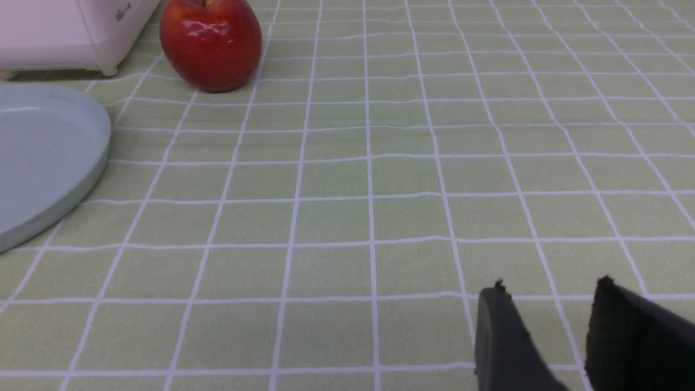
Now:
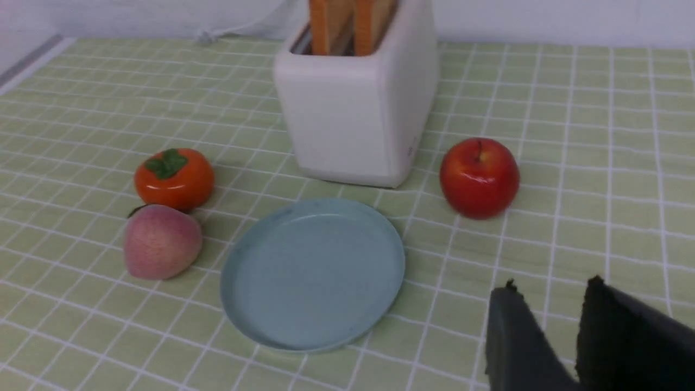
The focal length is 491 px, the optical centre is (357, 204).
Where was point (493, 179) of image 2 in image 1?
[224, 23]
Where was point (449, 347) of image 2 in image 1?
[176, 219]
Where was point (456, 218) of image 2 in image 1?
[193, 94]
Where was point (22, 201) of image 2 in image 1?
out of view
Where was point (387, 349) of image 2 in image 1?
[82, 239]
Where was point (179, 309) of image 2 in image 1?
out of view
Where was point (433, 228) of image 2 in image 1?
[161, 106]
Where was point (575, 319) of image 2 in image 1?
[336, 162]
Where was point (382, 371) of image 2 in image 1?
[71, 265]
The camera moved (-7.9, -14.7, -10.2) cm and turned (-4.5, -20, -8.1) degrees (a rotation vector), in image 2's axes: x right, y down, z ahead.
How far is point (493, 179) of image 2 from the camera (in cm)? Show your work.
Match in image 1: (224, 23)
Lens distortion: small
With the camera's turn undone = (224, 23) rotated by (4.5, 20, 8.1) degrees = (426, -23)
Shift in y = -23 - 179 = -202 px
Pixels from centre = -23 - 204 = -227 px
Depth = (focal length · move down - pixels from centre · move ahead) / shift = (491 · (-14.7) - (-227) · (-10.2)) / (-202) = (-7217.7 - 2315.4) / (-202) = -9533.1 / (-202) = 47.2 cm
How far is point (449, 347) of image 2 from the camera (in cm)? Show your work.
Match in image 1: (176, 219)
Lens distortion: small
With the camera's turn undone = (176, 219) rotated by (4.5, 20, 8.1) degrees = (357, 168)
Shift in y = 168 - 347 = -179 px
Pixels from centre = 168 - 204 = -36 px
Depth = (focal length · move down - pixels from centre · move ahead) / shift = (491 · (-14.7) - (-36) · (-10.2)) / (-179) = (-7217.7 - 367.2) / (-179) = -7584.9 / (-179) = 42.4 cm
